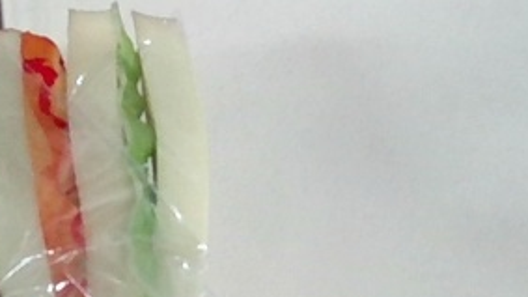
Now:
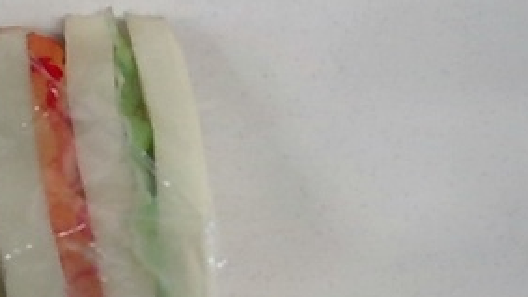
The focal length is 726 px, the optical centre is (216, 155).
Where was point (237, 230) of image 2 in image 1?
[215, 186]
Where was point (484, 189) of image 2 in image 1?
[393, 161]
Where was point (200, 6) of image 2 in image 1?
[191, 27]
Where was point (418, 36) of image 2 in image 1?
[344, 51]
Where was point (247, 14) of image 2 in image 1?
[223, 33]
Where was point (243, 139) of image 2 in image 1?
[220, 120]
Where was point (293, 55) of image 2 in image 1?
[256, 62]
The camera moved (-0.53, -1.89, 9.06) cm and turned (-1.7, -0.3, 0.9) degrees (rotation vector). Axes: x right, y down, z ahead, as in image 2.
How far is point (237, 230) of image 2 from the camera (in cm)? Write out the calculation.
Same point in image 1: (215, 186)
Lens distortion: small
Without the rotation = (215, 186) rotated by (1.7, 0.3, -0.9) degrees = (219, 164)
Shift in y = 164 − 230 = -66 px
Pixels from centre = 164 − 155 = 9 px
Depth = (focal length × move down − pixels from centre × move ahead) / shift = (726 × (-1.89) − 9 × 9.06) / (-66) = (-1372.14 − 81.54) / (-66) = -1453.68 / (-66) = 22.0 cm
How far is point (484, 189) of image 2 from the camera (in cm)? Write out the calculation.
Same point in image 1: (393, 161)
Lens distortion: small
Without the rotation = (393, 161) rotated by (1.7, 0.3, -0.9) degrees = (397, 137)
Shift in x = 397 − 484 = -87 px
Pixels from centre = 397 − 216 = 181 px
Depth = (focal length × move right − pixels from centre × move ahead) / shift = (726 × (-0.53) − 181 × 9.06) / (-87) = (-384.78 − 1639.86) / (-87) = -2024.64 / (-87) = 23.3 cm
